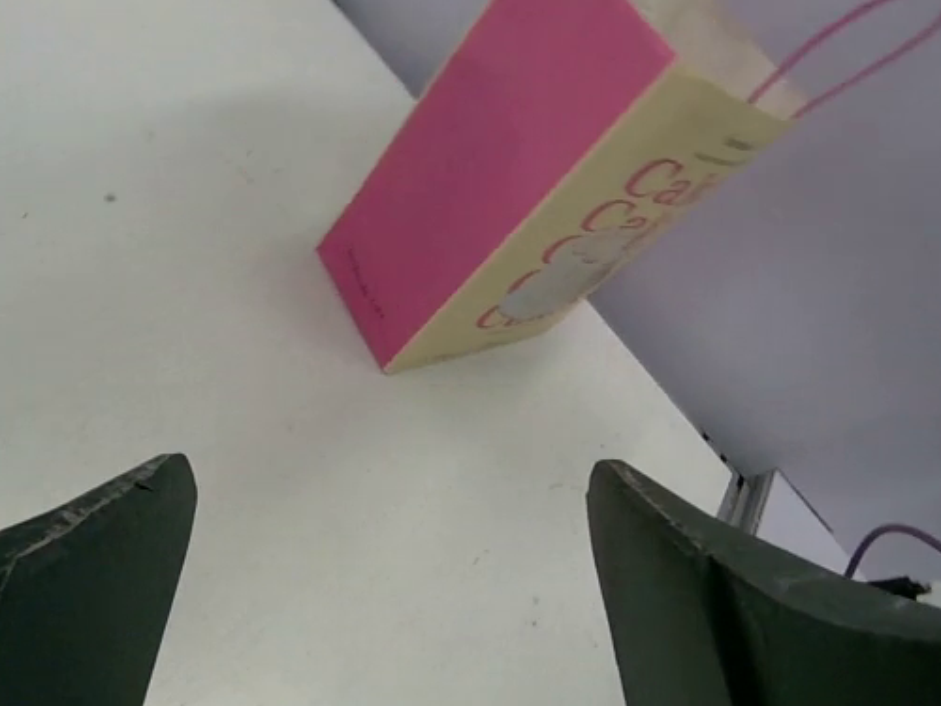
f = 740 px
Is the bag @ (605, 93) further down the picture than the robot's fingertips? No.
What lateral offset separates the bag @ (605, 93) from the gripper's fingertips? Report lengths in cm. Right: 10.0 cm.
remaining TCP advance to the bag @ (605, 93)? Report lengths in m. 0.269 m.
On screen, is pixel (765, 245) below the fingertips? No.
